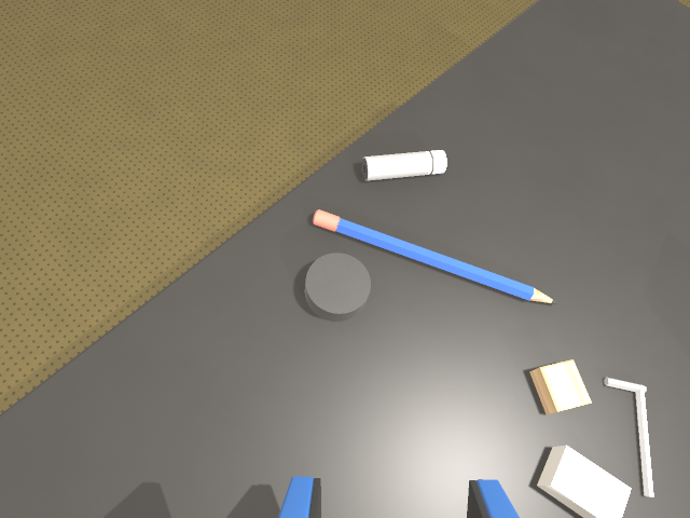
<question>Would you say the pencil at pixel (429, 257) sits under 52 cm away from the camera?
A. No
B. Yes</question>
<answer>B.</answer>
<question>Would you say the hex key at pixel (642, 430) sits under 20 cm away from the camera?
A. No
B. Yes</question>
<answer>A.</answer>
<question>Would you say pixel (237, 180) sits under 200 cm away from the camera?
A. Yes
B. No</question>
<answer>A.</answer>
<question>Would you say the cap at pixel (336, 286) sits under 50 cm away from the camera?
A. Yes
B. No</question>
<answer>A.</answer>
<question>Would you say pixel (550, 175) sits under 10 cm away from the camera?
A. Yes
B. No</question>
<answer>B.</answer>
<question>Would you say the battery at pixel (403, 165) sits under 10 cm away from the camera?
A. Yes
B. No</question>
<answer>B.</answer>
